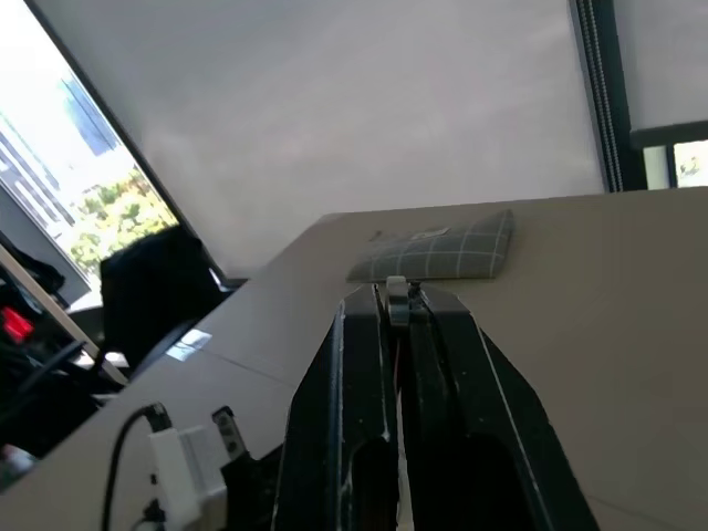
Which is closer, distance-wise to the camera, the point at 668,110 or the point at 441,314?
the point at 441,314

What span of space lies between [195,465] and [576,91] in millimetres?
748

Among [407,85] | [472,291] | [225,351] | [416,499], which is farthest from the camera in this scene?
[407,85]

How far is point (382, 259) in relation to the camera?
1.934 feet

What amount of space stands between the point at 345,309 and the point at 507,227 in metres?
0.507

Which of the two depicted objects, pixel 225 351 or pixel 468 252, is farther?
pixel 225 351

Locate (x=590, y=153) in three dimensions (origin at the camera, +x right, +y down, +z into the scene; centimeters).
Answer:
(40.7, -18.8, 73.0)

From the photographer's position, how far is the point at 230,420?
28.5cm

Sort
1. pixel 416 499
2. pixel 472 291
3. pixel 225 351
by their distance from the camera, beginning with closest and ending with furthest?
pixel 416 499, pixel 472 291, pixel 225 351

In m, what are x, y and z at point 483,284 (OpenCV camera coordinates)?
(0.156, 0.023, 0.504)

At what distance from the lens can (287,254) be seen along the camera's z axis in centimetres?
84.9

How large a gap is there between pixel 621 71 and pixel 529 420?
2.439 ft

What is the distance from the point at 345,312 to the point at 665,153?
77.1 centimetres

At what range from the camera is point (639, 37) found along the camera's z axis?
59.6 centimetres

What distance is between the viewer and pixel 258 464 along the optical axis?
0.261 m

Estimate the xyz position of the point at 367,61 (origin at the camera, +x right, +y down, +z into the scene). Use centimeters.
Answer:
(3.8, -40.4, 86.3)

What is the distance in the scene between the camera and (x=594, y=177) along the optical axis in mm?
745

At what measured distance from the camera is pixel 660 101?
619 millimetres

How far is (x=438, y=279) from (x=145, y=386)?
18.97 inches

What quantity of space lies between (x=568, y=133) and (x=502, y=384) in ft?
2.602

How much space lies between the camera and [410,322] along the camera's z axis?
7.6cm

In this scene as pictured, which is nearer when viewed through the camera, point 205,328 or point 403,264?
point 403,264

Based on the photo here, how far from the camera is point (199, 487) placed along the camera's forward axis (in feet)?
0.780
